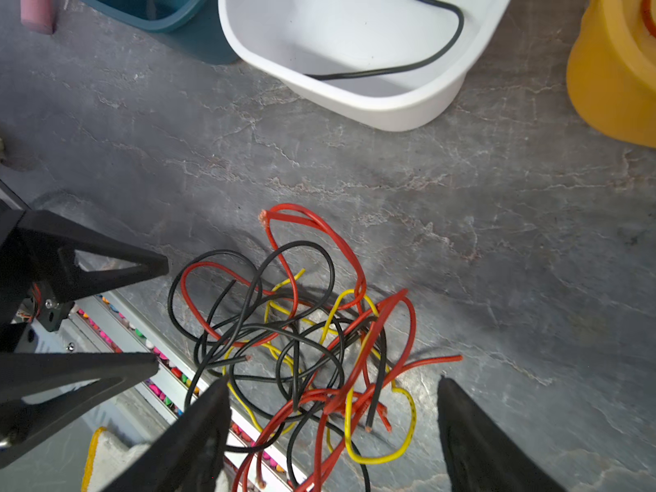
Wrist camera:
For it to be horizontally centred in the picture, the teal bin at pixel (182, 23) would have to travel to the right.
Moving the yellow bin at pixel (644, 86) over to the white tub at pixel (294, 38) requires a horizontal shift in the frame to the left.
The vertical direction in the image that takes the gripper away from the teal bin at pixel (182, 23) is down.
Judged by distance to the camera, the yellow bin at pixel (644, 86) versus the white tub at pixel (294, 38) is closer.
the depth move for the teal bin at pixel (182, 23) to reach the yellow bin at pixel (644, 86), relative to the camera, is closer
